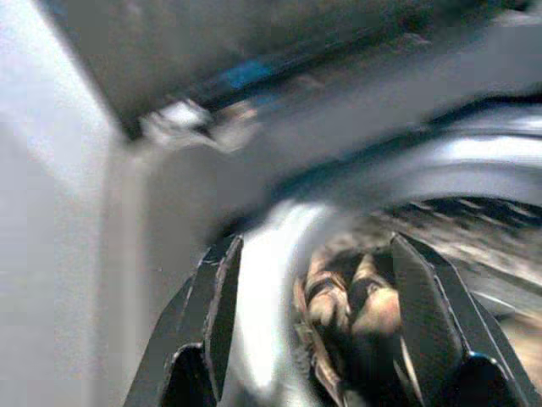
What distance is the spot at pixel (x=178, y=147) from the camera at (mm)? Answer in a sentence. Relative to the camera, the spot at pixel (x=178, y=147) sits at a depth of 249 millimetres.
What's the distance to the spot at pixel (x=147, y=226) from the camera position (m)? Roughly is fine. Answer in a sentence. Measured from the camera, the spot at pixel (x=147, y=226) is 0.20 metres away.
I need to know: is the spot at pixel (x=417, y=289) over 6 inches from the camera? No
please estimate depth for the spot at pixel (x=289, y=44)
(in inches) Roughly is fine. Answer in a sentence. The spot at pixel (x=289, y=44) appears at a camera distance of 11 inches.
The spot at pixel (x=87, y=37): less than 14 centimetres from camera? No
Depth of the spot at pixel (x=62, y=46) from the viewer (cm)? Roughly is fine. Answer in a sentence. The camera is separated from the spot at pixel (x=62, y=46) by 23 centimetres.
